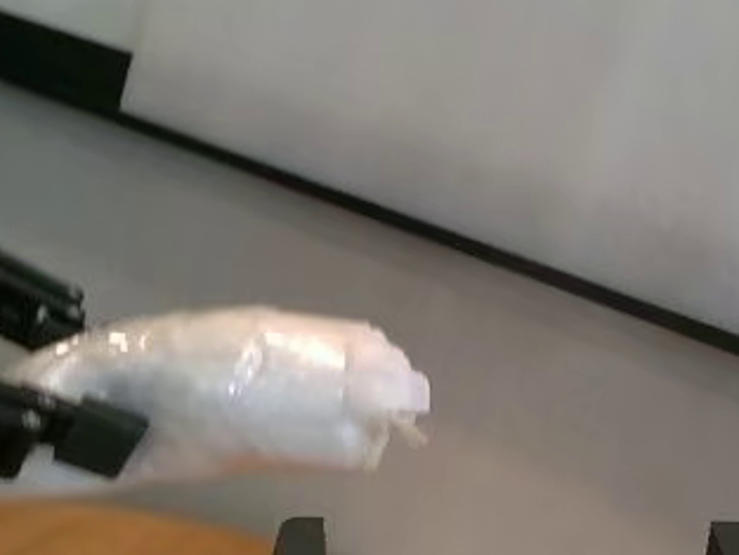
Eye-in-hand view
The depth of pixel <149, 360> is 254 mm.
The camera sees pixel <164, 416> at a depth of 255 mm.
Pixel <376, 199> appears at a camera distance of 631 mm.
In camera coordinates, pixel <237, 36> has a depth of 687 mm.
